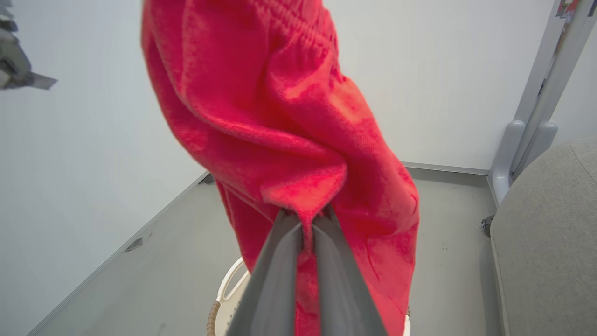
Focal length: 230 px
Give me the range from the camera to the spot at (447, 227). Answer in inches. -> I'd say 24 inches.
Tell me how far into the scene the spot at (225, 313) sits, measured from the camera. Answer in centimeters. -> I'd say 40 centimeters.
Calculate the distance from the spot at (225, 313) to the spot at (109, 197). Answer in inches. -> Estimated: 18 inches.
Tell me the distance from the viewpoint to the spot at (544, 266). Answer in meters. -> That's 0.27 meters.
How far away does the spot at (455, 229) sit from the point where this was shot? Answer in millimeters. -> Its depth is about 595 millimeters.
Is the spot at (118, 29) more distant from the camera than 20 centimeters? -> yes
